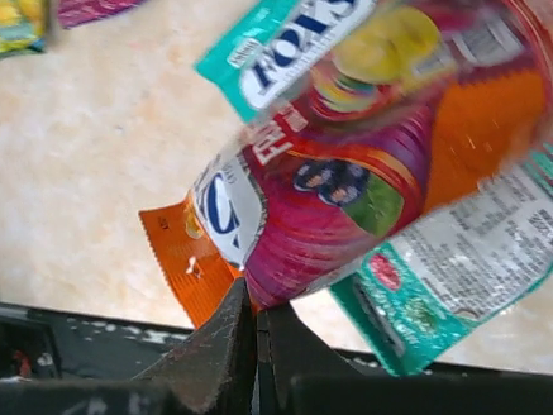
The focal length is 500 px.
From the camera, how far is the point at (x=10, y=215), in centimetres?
Its depth is about 50.7 cm.
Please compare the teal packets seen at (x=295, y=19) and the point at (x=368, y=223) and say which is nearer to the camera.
The point at (x=368, y=223), it seems.
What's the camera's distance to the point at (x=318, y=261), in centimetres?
Somewhere near 12.4 cm.
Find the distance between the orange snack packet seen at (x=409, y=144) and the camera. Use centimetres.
The depth is 12.8 cm.
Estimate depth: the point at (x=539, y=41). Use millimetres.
Around 138 mm.
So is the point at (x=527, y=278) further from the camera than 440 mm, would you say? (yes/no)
No.
